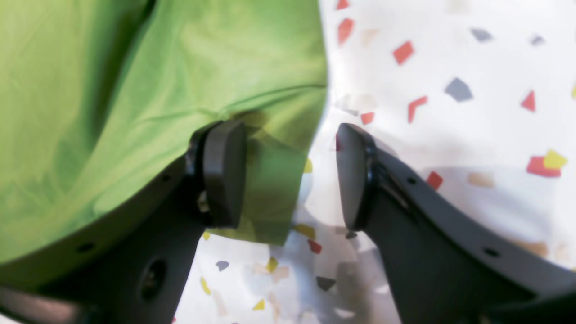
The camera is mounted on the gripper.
Would point (271, 198) be farther from the viewpoint than point (389, 76)?
yes
Point (177, 224) closer than point (378, 51)?
yes
Estimate the distance between the camera and point (437, 212). Use inches.
2.5 in
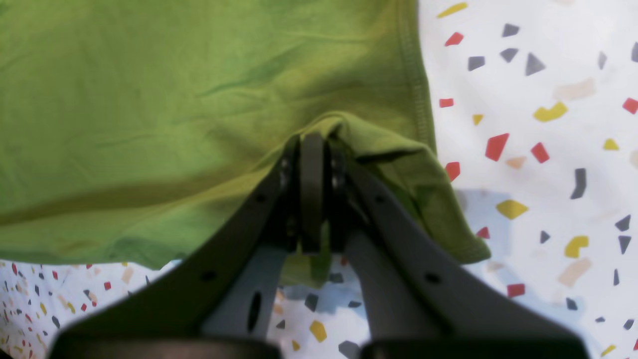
Estimate the distance between the camera and point (628, 56). Use inches.
4.7 in
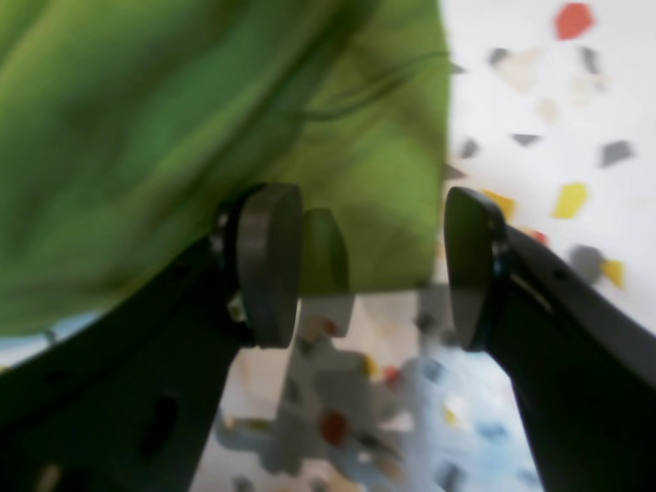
Estimate the distance between the camera and point (264, 35). Use inches.
4.3 in
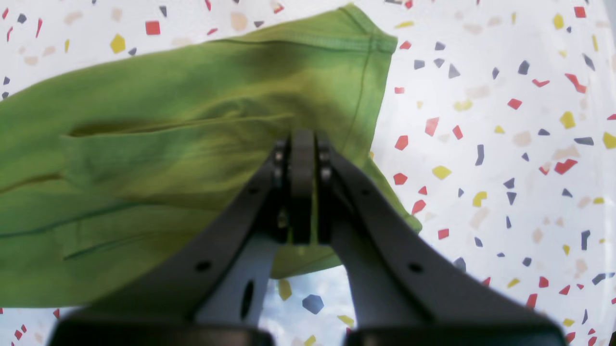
Estimate the distance between the camera and point (33, 71). Use inches.
6.9 in
